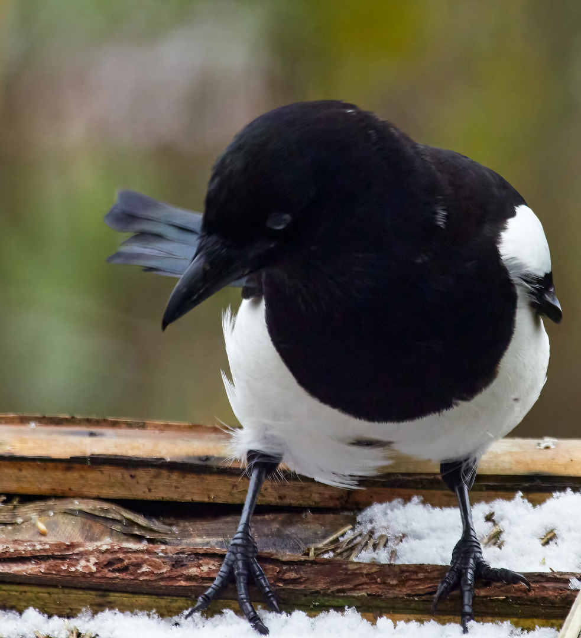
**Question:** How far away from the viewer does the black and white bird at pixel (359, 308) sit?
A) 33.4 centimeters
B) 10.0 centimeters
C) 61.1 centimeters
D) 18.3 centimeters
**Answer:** A

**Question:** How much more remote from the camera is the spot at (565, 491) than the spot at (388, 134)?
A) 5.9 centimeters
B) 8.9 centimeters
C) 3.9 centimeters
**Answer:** B

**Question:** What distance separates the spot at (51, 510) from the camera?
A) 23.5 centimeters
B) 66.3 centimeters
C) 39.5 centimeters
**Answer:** C

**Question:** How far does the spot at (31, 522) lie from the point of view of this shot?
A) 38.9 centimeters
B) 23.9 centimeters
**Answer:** A

